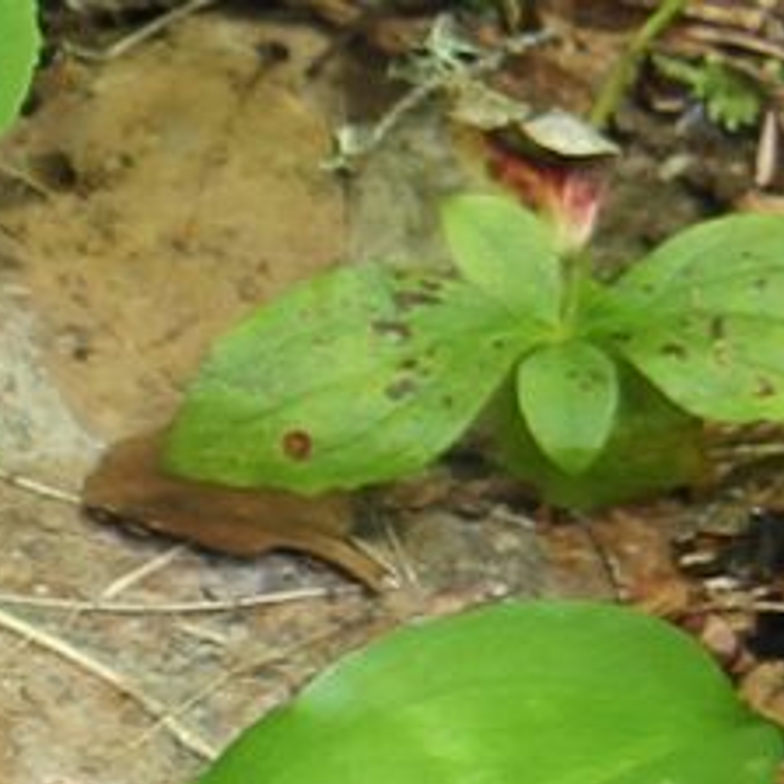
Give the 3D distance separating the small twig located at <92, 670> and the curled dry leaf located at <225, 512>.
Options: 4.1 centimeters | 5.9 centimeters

4.1 centimeters

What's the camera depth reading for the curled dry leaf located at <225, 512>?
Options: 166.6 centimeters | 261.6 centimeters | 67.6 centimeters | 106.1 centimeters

67.6 centimeters

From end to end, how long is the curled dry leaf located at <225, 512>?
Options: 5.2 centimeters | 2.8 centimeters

5.2 centimeters

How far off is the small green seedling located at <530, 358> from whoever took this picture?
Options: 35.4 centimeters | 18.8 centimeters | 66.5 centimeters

66.5 centimeters

